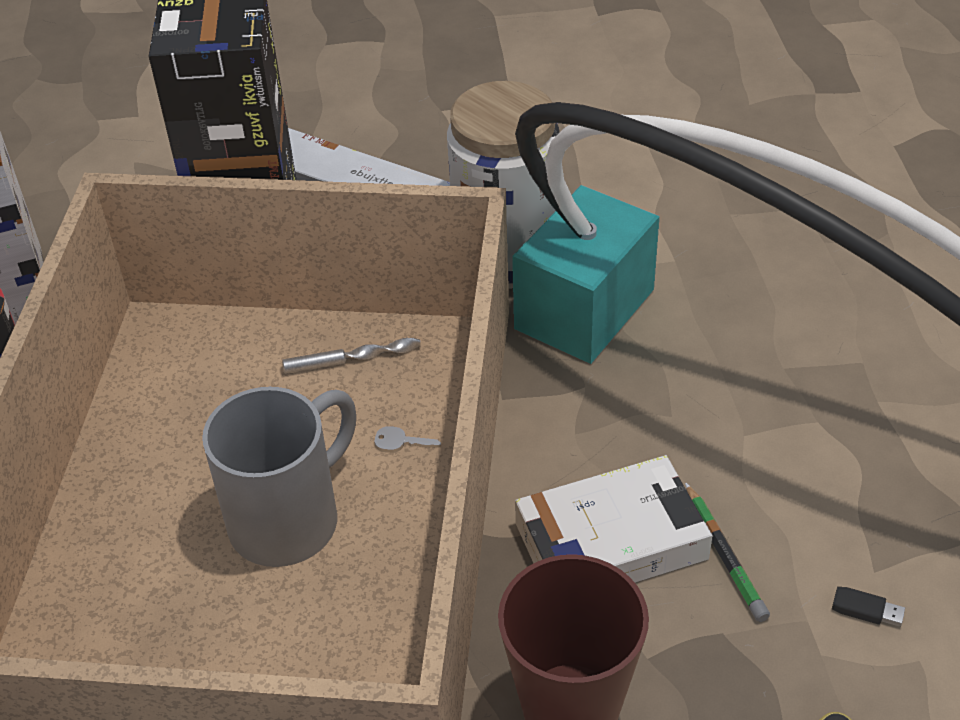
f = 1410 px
**For this image, determine the depth of pixel (343, 236). (Unit: cm)**
100.8 cm

**Looking at this photo, what's the depth of the USB stick at (867, 607), in cm?**
86.3 cm

**Which has the larger distance to the camera, the key at (399, 439) or the cup at (572, 637)?**
the key

**Along the viewing direction, how far away is pixel (593, 59), in cm?**
128.1 cm

**Is pixel (694, 241) more distant from the camera than 60 cm? True or false?**
true

**What depth does the camera see pixel (381, 365) at, in cm?**
102.4 cm

**Depth ordering question: pixel (945, 141) in front of pixel (504, 214) relative to the camera? True or false?**
false

